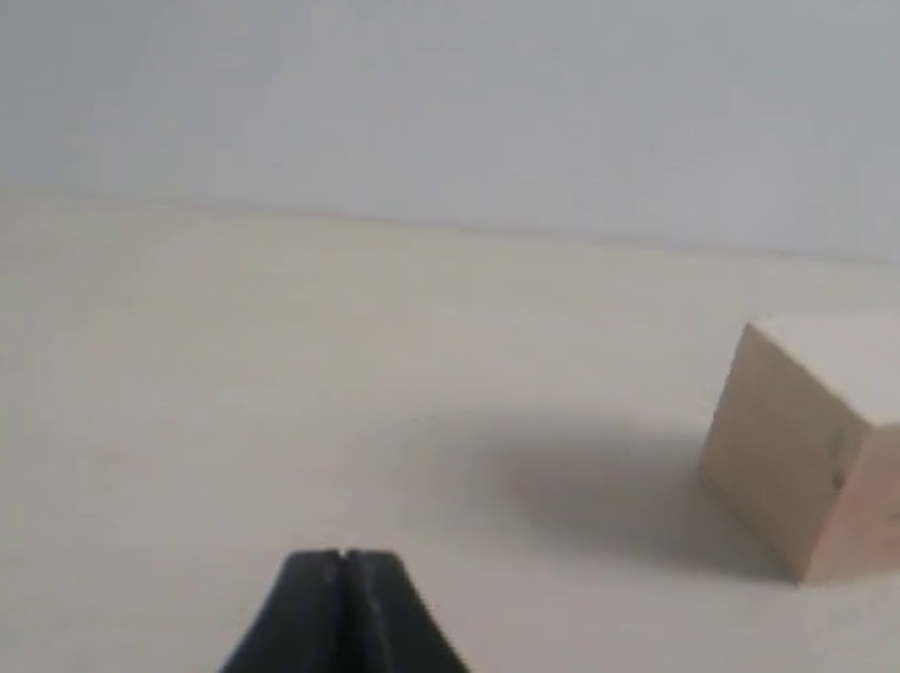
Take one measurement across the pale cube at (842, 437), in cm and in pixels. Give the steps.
True span ≈ 11.7 cm
Endpoints: (842, 313), (842, 579)
Span in the image = 579 - 313 = 266 px
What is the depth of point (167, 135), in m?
0.649
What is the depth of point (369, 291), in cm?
60.0
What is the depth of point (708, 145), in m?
0.660
